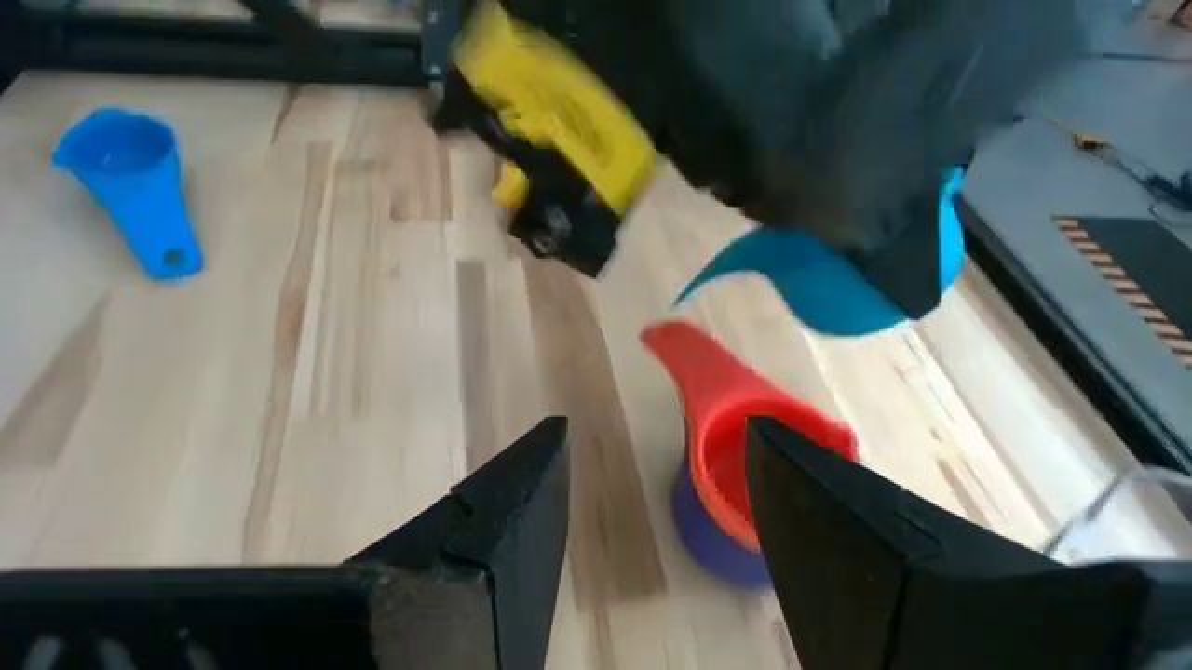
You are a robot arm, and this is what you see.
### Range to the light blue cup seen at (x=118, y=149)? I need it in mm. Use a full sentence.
The light blue cup seen at (x=118, y=149) lies at roughly 384 millimeters from the camera.

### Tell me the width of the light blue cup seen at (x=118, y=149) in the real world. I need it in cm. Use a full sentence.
The light blue cup seen at (x=118, y=149) has a width of 5.1 centimeters.

